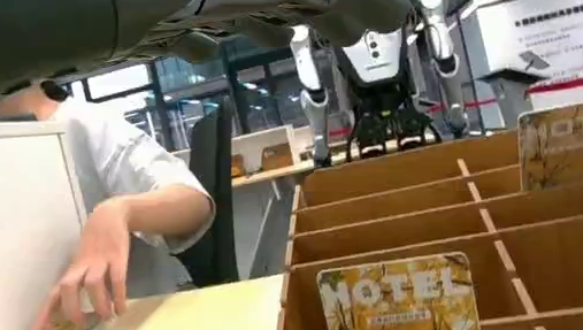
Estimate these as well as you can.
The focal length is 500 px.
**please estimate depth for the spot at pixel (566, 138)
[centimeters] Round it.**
22

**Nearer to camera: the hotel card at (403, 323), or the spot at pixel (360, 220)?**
hotel card at (403, 323)

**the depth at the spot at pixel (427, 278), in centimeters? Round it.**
17

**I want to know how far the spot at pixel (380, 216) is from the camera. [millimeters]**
271

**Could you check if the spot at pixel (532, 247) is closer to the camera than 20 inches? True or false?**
true

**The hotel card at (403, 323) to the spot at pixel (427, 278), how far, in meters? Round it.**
0.02

